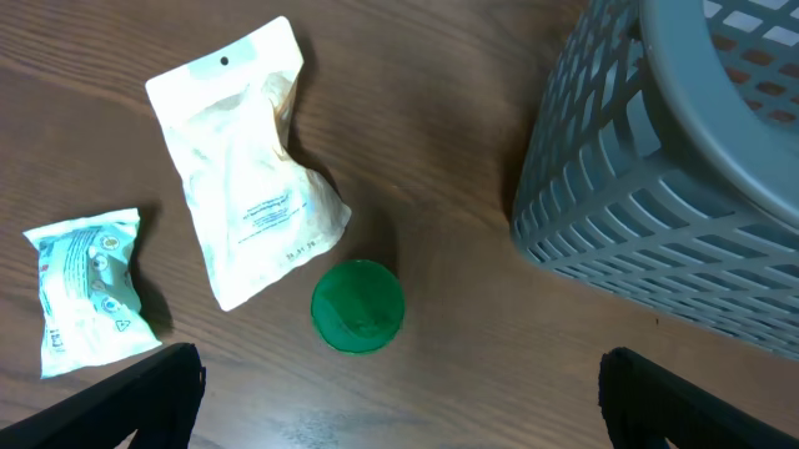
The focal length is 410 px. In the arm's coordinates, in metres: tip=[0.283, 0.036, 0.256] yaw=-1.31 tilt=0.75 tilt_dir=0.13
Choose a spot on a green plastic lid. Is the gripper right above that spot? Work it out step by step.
Green plastic lid: at (358, 298)
Where the gripper would land: (366, 353)
Gap right in the image ≈ -0.007 m
Gap up in the image ≈ 0.037 m
Image right, in the arm's axes = (cos(yaw), sin(yaw)) = (cos(-1.31), sin(-1.31)) = (0.258, -0.966)
Image up, in the arm's axes = (-sin(yaw), cos(yaw)) = (0.966, 0.258)
Move = gap right × image right + gap up × image up = -0.007 × (0.258, -0.966) + 0.037 × (0.966, 0.258) = (0.034, 0.016) m
Target = tip + move = (0.283, 0.036) + (0.034, 0.016) = (0.317, 0.052) m
Distance to move = √(0.034² + 0.016²) = 0.038 m
Lined up (within 0.02 m)? 0.038 ≥ 0.02, so no
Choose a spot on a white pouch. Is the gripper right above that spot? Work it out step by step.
White pouch: at (270, 213)
Where the gripper would land: (366, 353)
Gap right in the image ≈ -0.081 m
Gap up in the image ≈ 0.108 m
Image right, in the arm's axes = (cos(yaw), sin(yaw)) = (cos(-1.31), sin(-1.31)) = (0.258, -0.966)
Image up, in the arm's axes = (-sin(yaw), cos(yaw)) = (0.966, 0.258)
Move = gap right × image right + gap up × image up = -0.081 × (0.258, -0.966) + 0.108 × (0.966, 0.258) = (0.083, 0.106) m
Target = tip + move = (0.283, 0.036) + (0.083, 0.106) = (0.366, 0.142) m
Distance to move = √(0.083² + 0.106²) = 0.135 m
Lined up (within 0.02 m)? 0.135 ≥ 0.02, so no
